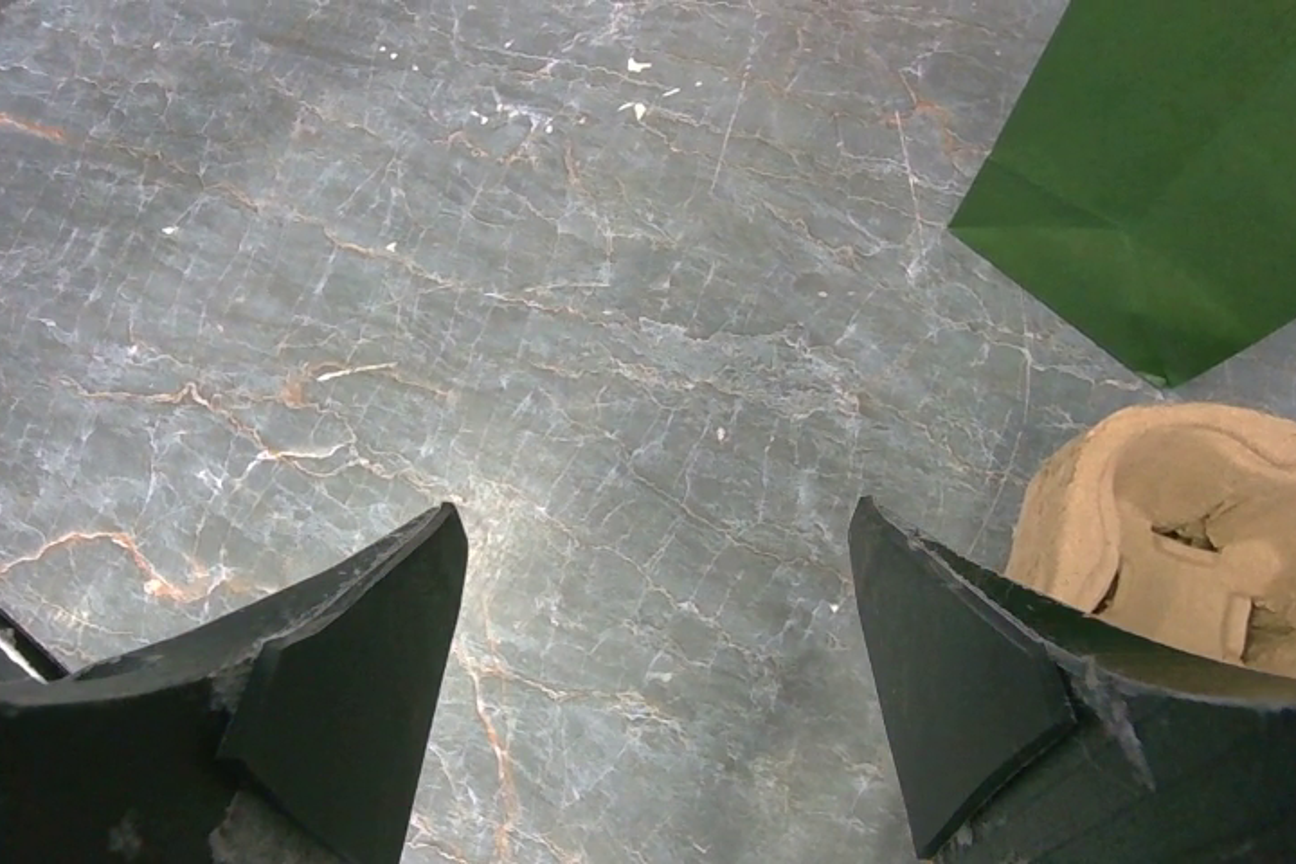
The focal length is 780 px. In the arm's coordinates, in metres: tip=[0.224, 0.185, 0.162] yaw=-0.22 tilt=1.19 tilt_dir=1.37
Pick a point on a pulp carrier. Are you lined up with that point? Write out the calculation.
Pulp carrier: at (1239, 542)
Spot straight below the gripper: (680, 598)
Gap right in the picture ≈ 0.183 m
Gap up in the picture ≈ 0.012 m
Picture right, in the arm's axes = (cos(yaw), sin(yaw)) = (cos(-0.22), sin(-0.22)) = (0.976, -0.218)
Picture up, in the arm's axes = (-sin(yaw), cos(yaw)) = (0.218, 0.976)
Move = gap right · picture right + gap up · picture up = 0.183 · (0.976, -0.218) + 0.012 · (0.218, 0.976) = (0.181, -0.028) m
New position = tip + move = (0.224, 0.185) + (0.181, -0.028) = (0.405, 0.157) m
Length of the move = √(0.181² + (-0.028)²) = 0.183 m
Lined up (within 0.02 m)? 0.183 ≥ 0.02, so no
